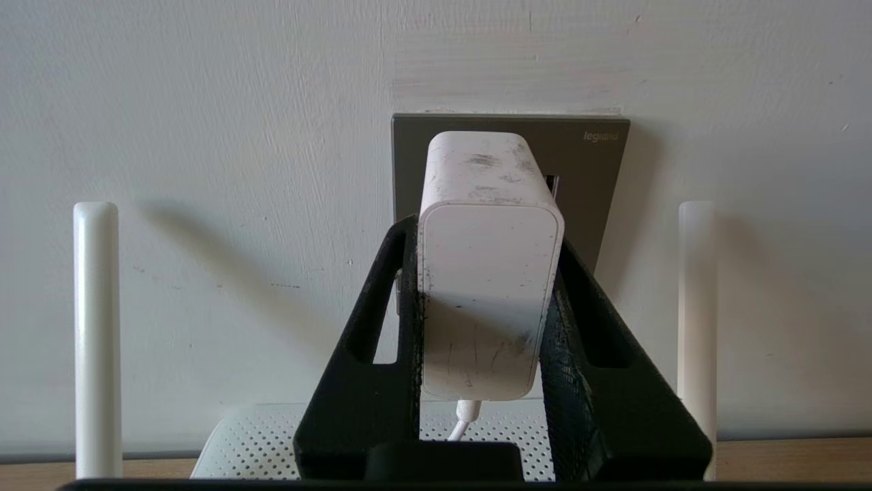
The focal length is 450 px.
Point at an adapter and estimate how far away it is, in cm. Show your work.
Location: (487, 273)
Edge pixels: (418, 263), (556, 269)
Size in pixels = √((556 − 418)² + (269 − 263)²) = 138 px
Actual size ≈ 3.0 cm
Distance from the camera = focal length × actual size ÷ size in pixels = 450 × 3.0 ÷ 138 = 9.8 cm
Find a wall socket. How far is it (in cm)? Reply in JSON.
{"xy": [593, 184], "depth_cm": 17.5}
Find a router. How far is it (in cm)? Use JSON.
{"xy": [252, 443], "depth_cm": 22.7}
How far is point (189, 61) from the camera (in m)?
0.161
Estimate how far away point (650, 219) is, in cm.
19.0
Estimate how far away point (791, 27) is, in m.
0.157
